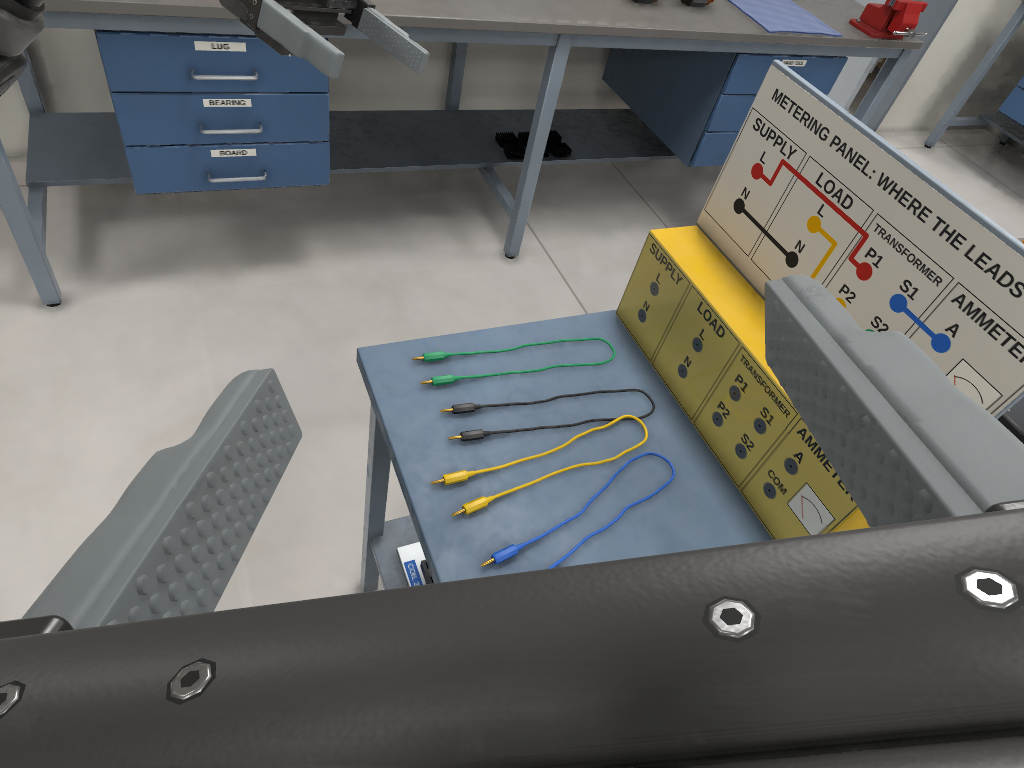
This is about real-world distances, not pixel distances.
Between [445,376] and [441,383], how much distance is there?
0.037 feet

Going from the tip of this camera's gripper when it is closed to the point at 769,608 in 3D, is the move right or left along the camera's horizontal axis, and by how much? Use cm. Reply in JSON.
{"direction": "right", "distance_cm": 2.1}

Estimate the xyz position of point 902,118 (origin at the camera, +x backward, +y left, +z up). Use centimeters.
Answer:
(-392.6, -231.4, 157.3)

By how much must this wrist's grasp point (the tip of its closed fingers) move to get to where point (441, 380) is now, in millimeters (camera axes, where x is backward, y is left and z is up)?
(-765, 99, 0)

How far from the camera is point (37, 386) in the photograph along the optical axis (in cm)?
167.6

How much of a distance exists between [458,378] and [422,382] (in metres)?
0.052

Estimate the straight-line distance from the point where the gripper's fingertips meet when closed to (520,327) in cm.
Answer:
88.9

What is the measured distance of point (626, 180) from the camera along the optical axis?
2.960 metres

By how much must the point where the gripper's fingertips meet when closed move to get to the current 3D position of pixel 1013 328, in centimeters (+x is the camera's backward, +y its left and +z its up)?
(-48.2, -47.9, 4.8)

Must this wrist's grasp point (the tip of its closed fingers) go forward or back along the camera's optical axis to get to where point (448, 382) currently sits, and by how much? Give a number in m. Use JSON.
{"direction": "forward", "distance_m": 0.771}

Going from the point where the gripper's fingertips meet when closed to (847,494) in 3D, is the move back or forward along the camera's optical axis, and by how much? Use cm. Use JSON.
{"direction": "forward", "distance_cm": 58.7}

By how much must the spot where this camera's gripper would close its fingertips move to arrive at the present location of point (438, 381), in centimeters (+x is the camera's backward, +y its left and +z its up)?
(-76.4, 10.3, -0.1)

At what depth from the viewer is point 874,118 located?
12.698ft

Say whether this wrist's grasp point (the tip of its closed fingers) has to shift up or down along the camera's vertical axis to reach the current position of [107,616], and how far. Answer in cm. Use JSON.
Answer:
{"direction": "down", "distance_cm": 3.8}

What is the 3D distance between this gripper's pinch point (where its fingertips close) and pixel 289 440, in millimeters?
57

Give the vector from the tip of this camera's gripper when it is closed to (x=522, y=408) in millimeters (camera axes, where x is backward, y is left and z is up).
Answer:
(-774, -14, -39)

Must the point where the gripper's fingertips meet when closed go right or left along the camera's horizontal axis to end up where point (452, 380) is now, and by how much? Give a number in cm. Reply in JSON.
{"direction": "left", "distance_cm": 8.4}

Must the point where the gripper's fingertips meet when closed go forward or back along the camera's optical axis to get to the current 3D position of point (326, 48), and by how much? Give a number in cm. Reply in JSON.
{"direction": "forward", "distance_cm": 35.3}

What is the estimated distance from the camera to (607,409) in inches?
37.68
